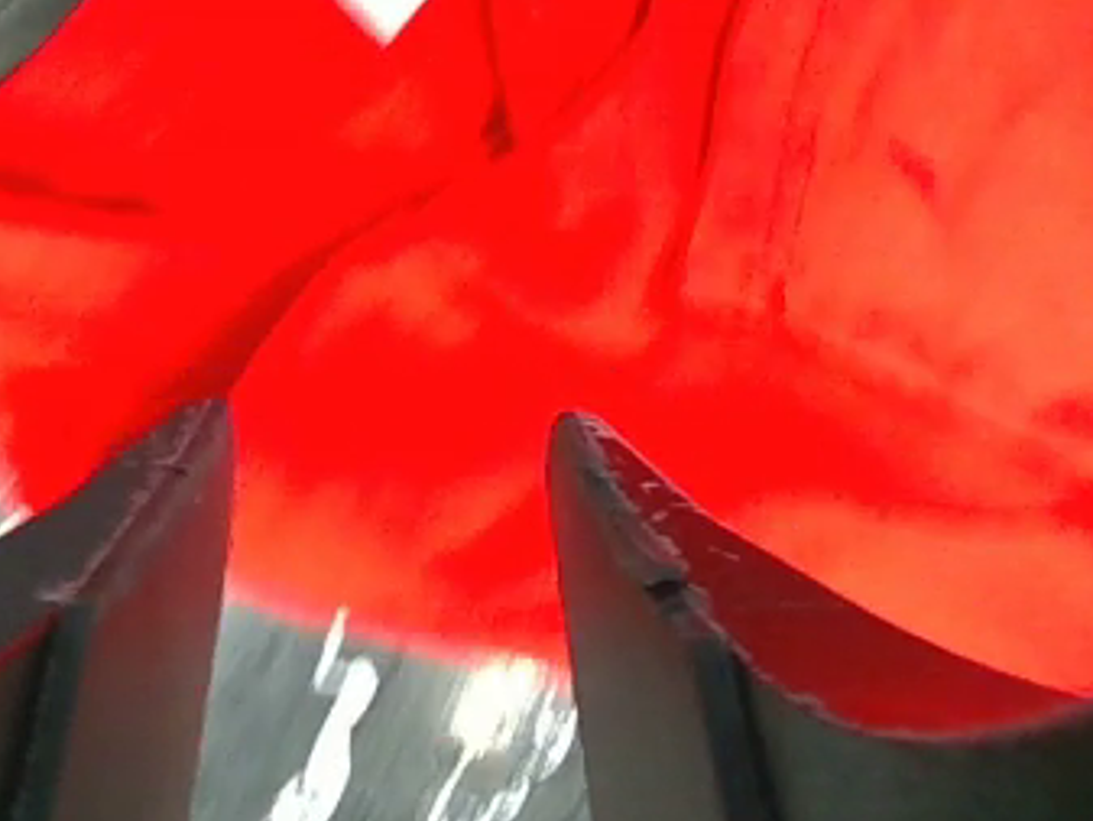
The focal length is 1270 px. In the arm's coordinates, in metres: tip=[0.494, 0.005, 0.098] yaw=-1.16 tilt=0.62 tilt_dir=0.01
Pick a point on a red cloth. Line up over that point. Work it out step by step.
Red cloth: pixel (909, 115)
Where the gripper would land: (285, 275)
Error right in the picture ~ 0.115 m
Error up in the picture ~ 0.025 m
Picture right, in the arm's axes = (cos(yaw), sin(yaw)) = (cos(-1.16), sin(-1.16)) = (0.399, -0.917)
Picture up, in the arm's axes = (-sin(yaw), cos(yaw)) = (0.917, 0.399)
Move = error right * picture right + error up * picture up = 0.115 * (0.399, -0.917) + 0.025 * (0.917, 0.399) = (0.069, -0.095) m
New position = tip + move = (0.494, 0.005) + (0.069, -0.095) = (0.563, -0.090) m
Length of the move = sqrt(0.069**2 + (-0.095)**2) = 0.117 m
Already lined up (within 0.02 m)? 0.117 >= 0.02, so no
